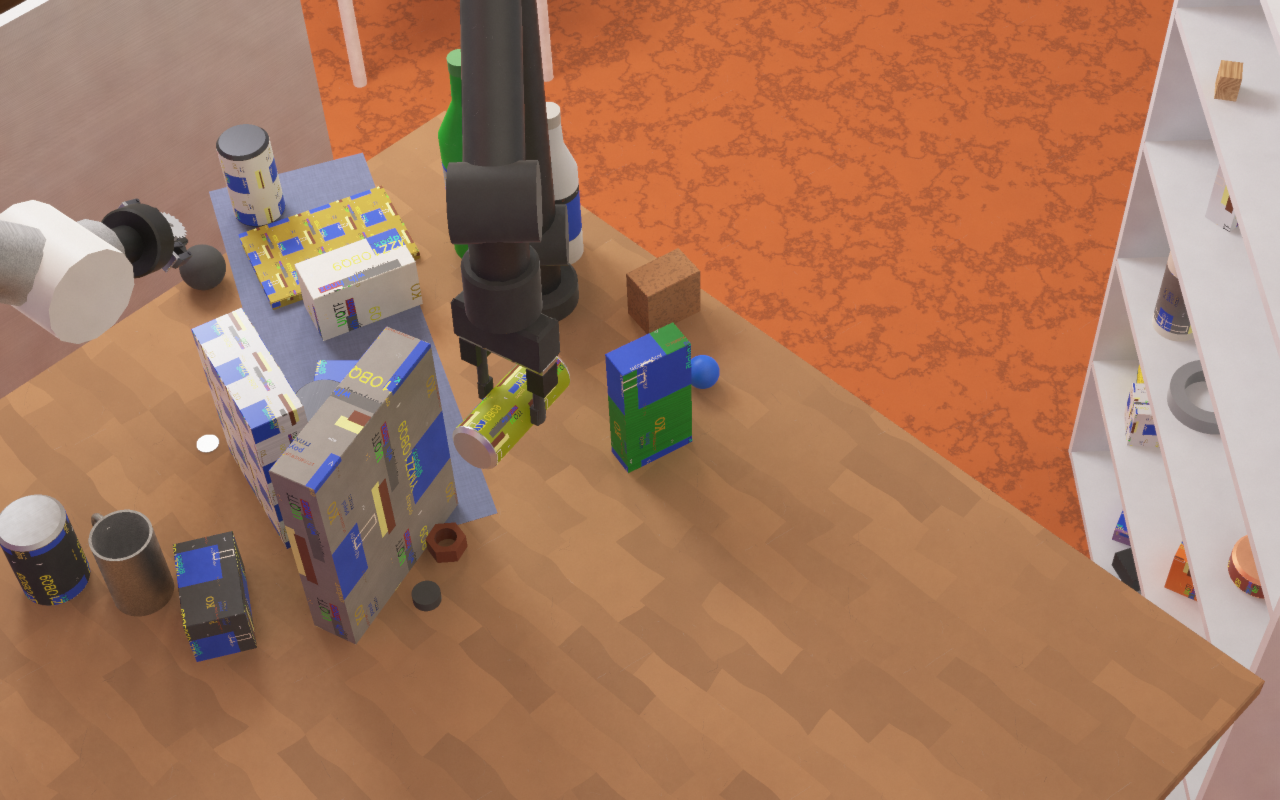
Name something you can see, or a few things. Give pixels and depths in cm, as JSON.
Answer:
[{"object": "ball", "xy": [704, 371], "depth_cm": 217.2}, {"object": "box", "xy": [250, 402], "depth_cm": 193.1}]

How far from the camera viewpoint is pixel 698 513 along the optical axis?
2.085 meters

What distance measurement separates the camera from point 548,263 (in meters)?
2.205

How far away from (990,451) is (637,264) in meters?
1.051

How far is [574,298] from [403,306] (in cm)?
21.0

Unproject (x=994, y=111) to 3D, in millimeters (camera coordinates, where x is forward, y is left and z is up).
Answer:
(3706, -701, 571)

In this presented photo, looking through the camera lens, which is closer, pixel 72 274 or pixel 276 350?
pixel 72 274

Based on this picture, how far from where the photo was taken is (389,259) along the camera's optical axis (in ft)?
7.373

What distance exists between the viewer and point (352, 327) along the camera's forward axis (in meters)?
2.273

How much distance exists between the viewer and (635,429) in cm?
207.2

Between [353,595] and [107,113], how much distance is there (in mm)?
945

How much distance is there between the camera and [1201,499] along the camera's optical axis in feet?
8.181

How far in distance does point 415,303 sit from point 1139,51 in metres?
2.076

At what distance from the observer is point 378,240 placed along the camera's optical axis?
2268 millimetres

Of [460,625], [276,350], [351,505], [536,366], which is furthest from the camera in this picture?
[276,350]

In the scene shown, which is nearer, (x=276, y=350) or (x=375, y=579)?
(x=375, y=579)

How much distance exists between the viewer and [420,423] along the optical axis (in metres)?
1.939

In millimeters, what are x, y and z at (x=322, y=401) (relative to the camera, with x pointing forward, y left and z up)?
(2042, 346, -2)
